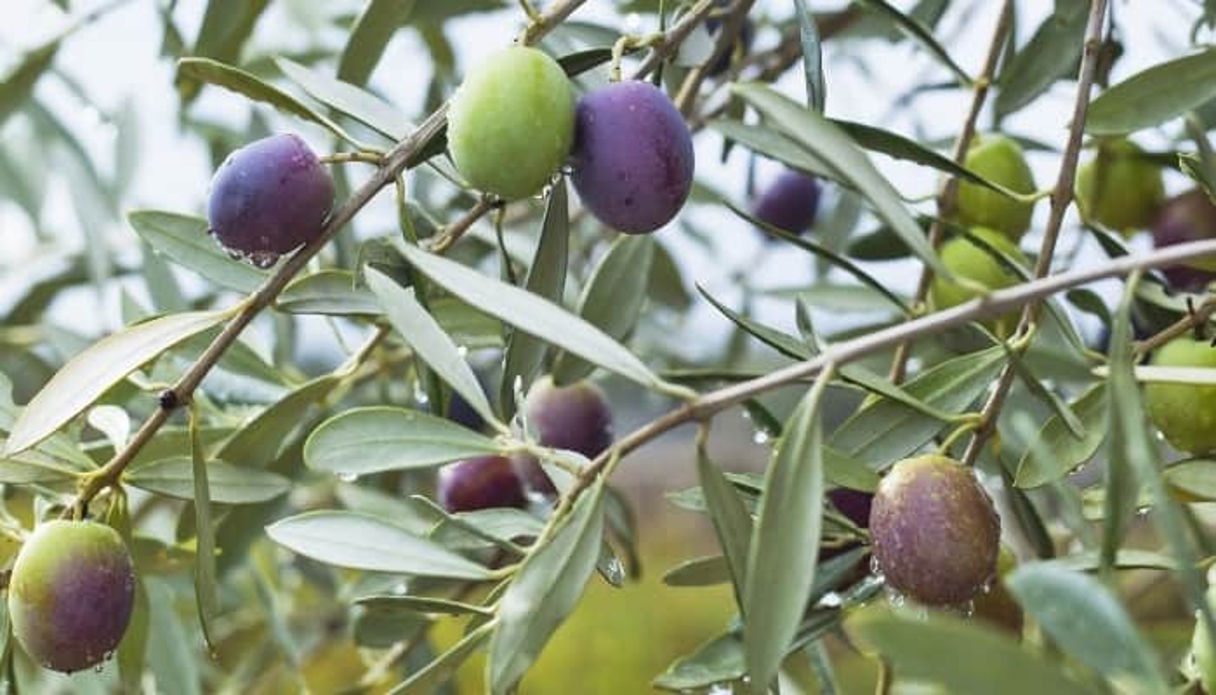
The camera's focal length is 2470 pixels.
Question: Determine the physical width of the olive fruit located at (511, 122). Reply in plain English.
Answer: My estimate is 0.02 meters.

Question: For a 0.0075 meters opening, is the purple olive located at (631, 157) narrow enough?
Answer: No.

